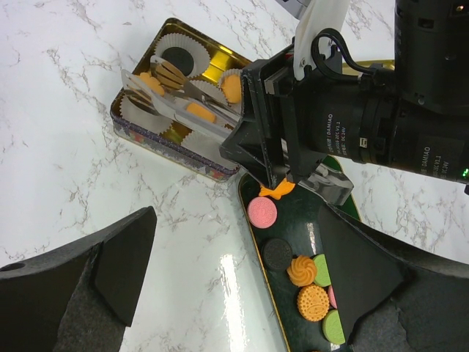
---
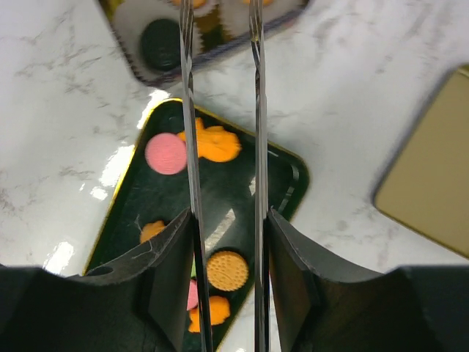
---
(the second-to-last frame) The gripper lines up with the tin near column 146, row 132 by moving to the left.
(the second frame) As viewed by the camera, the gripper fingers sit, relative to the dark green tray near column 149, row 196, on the right.
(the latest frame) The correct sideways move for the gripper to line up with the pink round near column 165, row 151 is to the left.
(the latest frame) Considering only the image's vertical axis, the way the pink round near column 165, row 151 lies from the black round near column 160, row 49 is down.
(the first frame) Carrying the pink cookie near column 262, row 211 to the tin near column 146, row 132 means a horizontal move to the left in the frame.
